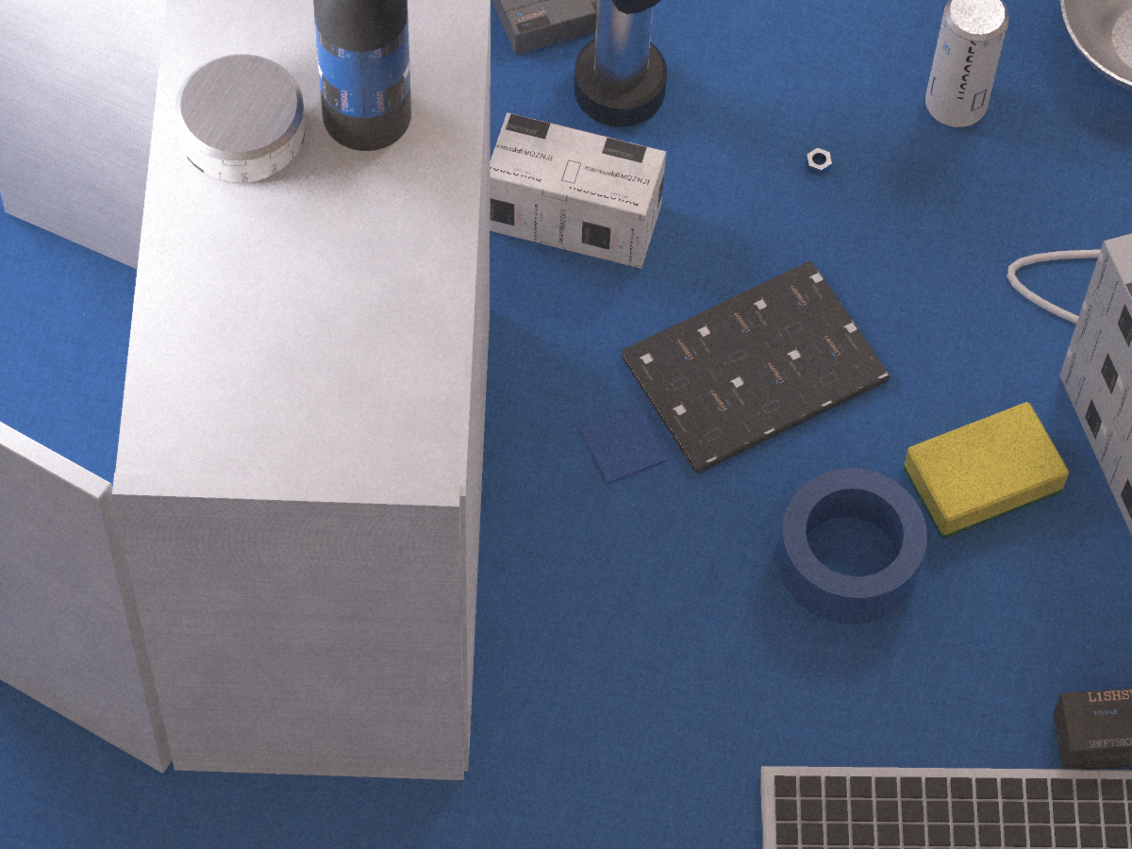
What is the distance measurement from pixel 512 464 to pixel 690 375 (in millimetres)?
162

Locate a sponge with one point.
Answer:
(985,470)

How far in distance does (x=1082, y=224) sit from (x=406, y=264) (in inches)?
30.84

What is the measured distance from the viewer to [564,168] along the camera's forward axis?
256.6 cm

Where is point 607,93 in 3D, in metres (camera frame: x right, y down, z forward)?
(0.035, -0.277, 2.659)

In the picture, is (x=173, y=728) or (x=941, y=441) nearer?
(x=173, y=728)

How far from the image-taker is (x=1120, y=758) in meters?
2.402

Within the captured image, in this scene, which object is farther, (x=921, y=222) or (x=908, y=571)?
(x=921, y=222)

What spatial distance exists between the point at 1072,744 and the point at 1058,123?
0.590 metres

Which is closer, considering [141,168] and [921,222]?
[141,168]

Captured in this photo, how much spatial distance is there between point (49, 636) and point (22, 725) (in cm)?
16.5

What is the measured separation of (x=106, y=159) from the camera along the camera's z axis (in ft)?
8.098

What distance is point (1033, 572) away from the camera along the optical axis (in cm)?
249.5

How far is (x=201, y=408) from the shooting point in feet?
6.650

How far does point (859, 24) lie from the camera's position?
274.1 centimetres

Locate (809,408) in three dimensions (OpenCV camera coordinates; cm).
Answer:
(19.6, -1.3, 254.9)

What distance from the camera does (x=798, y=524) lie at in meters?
2.456

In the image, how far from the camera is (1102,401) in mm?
2494
